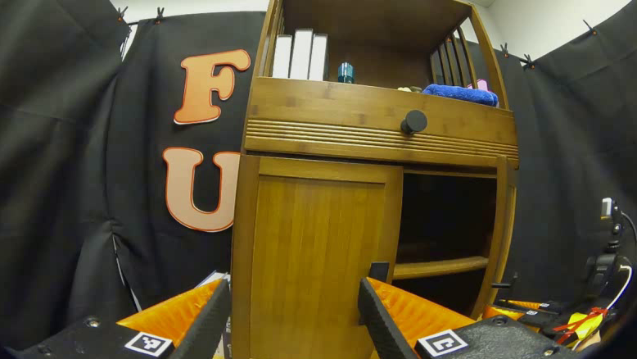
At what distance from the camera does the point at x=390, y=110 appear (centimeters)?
I'd say 44.1 centimeters.
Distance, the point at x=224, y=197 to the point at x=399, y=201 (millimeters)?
I'd say 595 millimeters.
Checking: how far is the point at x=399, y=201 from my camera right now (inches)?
17.2 inches from the camera.
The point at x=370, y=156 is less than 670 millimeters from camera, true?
yes
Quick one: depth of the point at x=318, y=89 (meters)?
I'd say 0.437 meters.
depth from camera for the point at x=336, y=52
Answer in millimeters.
Roughly 838 millimeters from the viewpoint.
